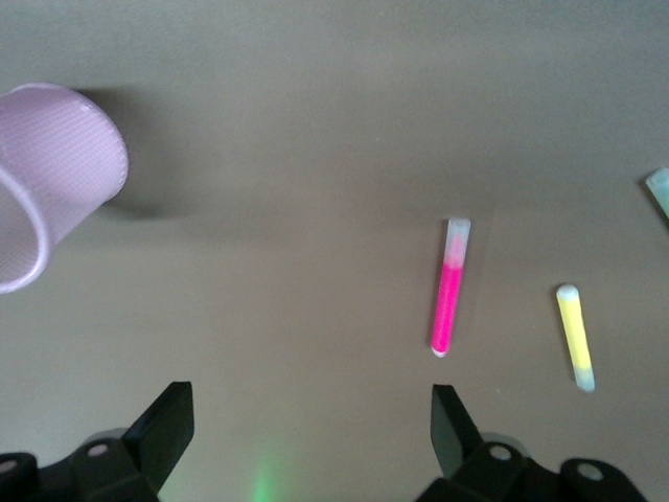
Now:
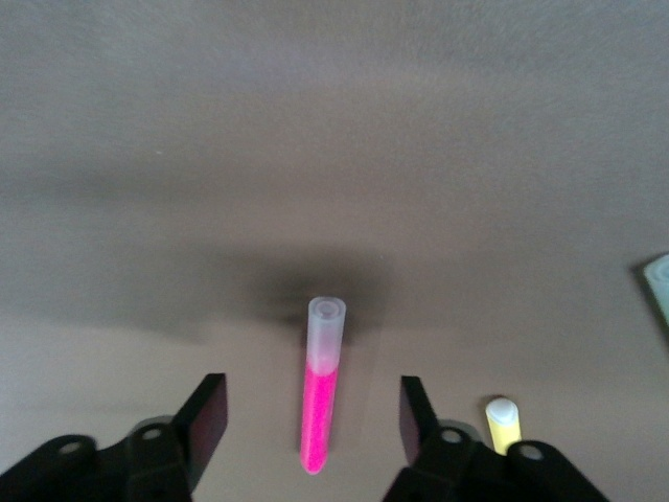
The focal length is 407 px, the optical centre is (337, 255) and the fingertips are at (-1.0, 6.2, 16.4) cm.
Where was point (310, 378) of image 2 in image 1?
[446, 271]
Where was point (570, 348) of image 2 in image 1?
[608, 243]
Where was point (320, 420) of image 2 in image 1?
[449, 306]
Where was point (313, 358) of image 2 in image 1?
[449, 256]
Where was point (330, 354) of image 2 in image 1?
[460, 252]
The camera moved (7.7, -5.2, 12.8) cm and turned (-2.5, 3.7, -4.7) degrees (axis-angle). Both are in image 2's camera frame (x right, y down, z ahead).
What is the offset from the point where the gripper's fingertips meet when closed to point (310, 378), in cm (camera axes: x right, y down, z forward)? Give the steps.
Match in image 1: (446, 271)
Lens distortion: small
Without the rotation = (446, 271) rotated by (2.5, -3.7, 4.7) degrees = (417, 261)
Parallax in y = 261 − 378 = -117 px
Pixels from centre = 261 − 255 = 6 px
Depth = (focal length × move down − pixels from centre × move ahead) ÷ parallax = (407 × (-5.2) − 6 × 12.8) ÷ (-117) = (-2116.4 − 76.8) ÷ (-117) = -2193.2 ÷ (-117) = 18.7 cm
Right of the camera = (x − centre x) × depth ÷ focal length = (310 − 337) × 18.7 ÷ 407 = -1.2 cm
Down from the camera = (y − centre y) × depth ÷ focal length = (378 − 255) × 18.7 ÷ 407 = 5.7 cm
From the fingertips = (right, down, depth) − fingertips = (-1.2, 5.7, 18.7) − (-1.0, 6.2, 16.4) = (-0.2, -0.5, 2.3) cm
Would closing now pinch that exact spot? no
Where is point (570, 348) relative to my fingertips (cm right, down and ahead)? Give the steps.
Match in image 1: (608, 243)
Lens distortion: small
Without the rotation = (608, 243) rotated by (2.5, -3.7, 4.7) degrees = (573, 246)
Parallax in y = 246 − 348 = -102 px
Pixels from centre = 246 − 255 = -9 px
Depth = (focal length × move down − pixels from centre × move ahead) ÷ parallax = (407 × (-5.2) − (-9) × 12.8) ÷ (-102) = (-2116.4 − (-115.2)) ÷ (-102) = -2001.2 ÷ (-102) = 19.6 cm
Right of the camera ≈ 11.4 cm
Down from the camera ≈ 4.5 cm
From the fingertips = (right, down, depth) − fingertips = (11.4, 4.5, 19.6) − (-1.0, 6.2, 16.4) = (12.4, -1.7, 3.2) cm
Would closing now pinch that exact spot? no
